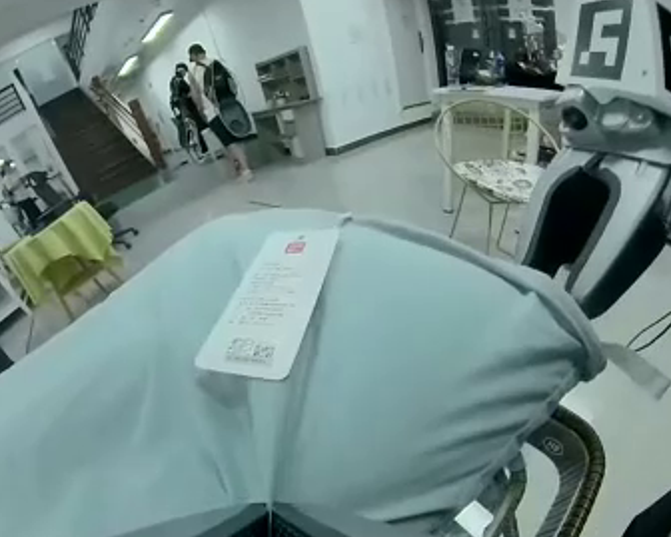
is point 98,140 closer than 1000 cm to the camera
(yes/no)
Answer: yes
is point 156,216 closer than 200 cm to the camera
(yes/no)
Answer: no
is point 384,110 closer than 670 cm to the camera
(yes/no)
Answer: yes
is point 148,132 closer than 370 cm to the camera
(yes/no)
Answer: no
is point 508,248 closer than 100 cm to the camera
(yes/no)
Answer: no
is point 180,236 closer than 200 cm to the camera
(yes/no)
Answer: no
